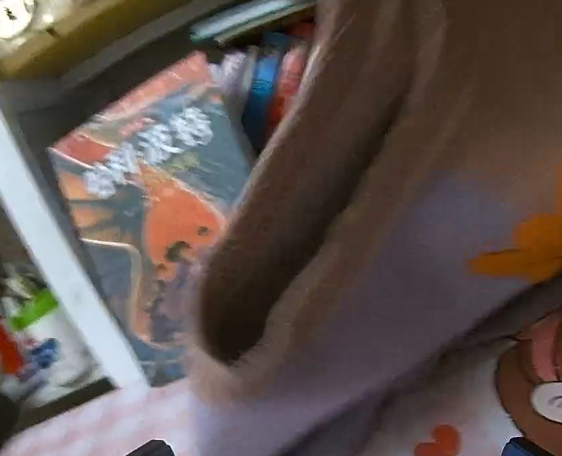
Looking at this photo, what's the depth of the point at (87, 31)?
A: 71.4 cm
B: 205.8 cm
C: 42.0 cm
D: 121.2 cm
C: 42.0 cm
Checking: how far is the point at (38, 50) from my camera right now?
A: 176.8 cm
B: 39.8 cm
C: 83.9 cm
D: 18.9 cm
B: 39.8 cm
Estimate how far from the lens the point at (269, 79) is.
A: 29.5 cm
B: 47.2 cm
B: 47.2 cm
